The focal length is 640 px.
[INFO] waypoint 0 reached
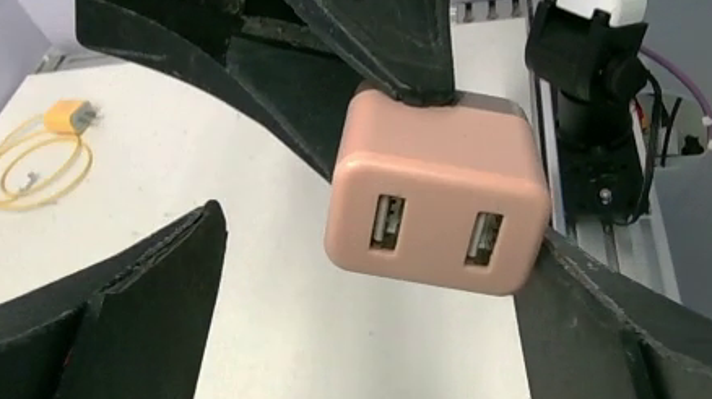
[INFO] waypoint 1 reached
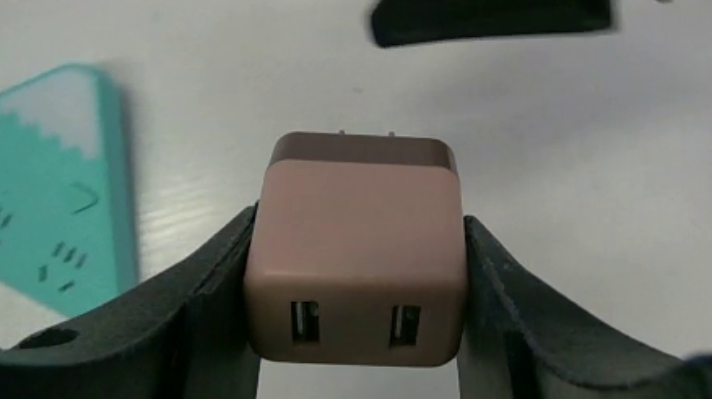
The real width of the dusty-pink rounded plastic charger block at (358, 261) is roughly 1.5 inches.
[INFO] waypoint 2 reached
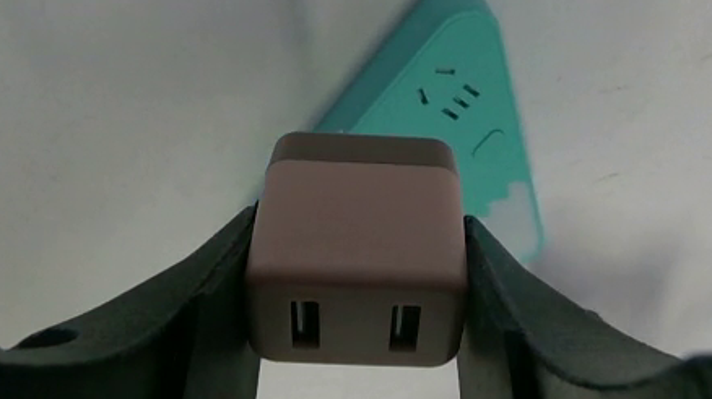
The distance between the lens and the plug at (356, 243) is 4.5 inches.
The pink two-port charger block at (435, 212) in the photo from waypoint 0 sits 4.7 inches from the camera.
